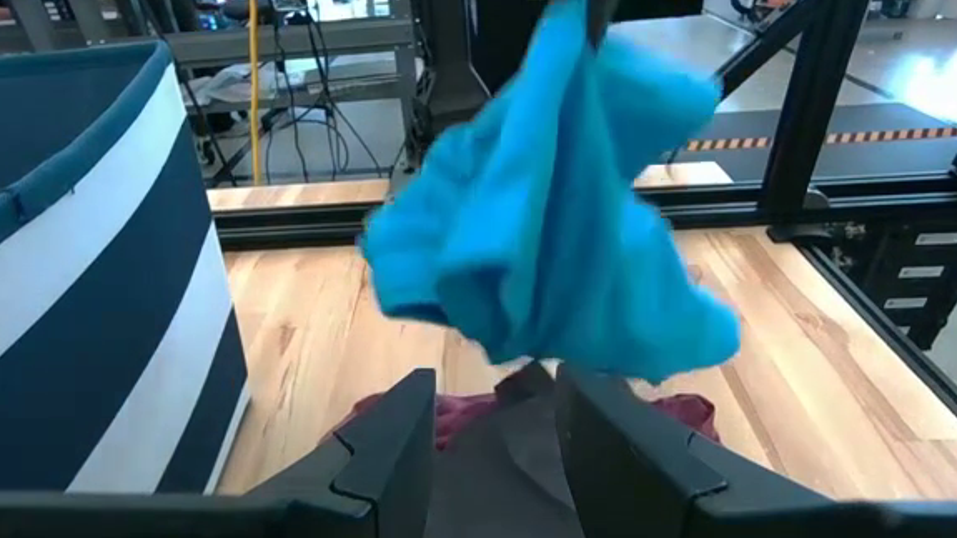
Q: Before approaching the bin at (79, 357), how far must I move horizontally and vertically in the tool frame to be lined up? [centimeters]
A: Left by 14.7 centimeters, down by 3.3 centimeters.
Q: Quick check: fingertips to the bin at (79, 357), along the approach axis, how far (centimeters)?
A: 8.0 centimeters.
